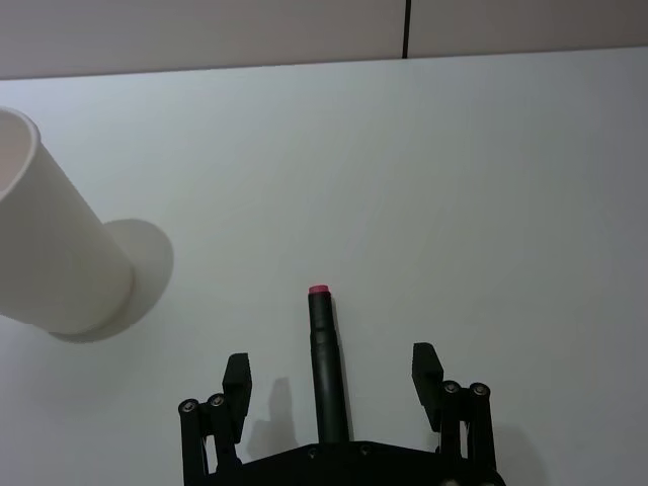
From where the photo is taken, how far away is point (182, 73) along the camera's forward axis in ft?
1.428

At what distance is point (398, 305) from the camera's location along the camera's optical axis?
0.282m

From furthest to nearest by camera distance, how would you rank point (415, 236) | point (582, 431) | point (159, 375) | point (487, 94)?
point (487, 94)
point (415, 236)
point (159, 375)
point (582, 431)

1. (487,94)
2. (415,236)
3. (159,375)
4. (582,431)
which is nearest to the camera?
(582,431)

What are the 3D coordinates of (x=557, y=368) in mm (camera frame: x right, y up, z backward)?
(147, -80, -251)

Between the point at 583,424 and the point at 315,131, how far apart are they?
300 millimetres

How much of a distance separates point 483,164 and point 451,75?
0.395 ft

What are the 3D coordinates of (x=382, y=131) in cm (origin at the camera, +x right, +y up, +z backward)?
(5.2, 10.3, -36.8)

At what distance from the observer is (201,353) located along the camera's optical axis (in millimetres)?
272

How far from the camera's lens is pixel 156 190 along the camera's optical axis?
34.6cm

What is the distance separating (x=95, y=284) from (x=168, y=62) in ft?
1.010

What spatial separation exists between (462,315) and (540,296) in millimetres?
57

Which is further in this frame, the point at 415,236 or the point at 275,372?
the point at 415,236

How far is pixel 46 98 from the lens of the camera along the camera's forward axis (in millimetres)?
429

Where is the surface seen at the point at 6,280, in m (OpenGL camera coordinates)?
(-0.161, -0.019, -0.199)

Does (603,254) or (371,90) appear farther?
(371,90)

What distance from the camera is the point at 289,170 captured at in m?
0.349

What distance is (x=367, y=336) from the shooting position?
0.891 ft

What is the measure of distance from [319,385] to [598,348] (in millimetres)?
182

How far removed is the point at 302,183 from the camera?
34.2 cm

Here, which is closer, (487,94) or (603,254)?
(603,254)

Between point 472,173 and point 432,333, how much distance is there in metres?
0.148

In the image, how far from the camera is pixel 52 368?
275mm
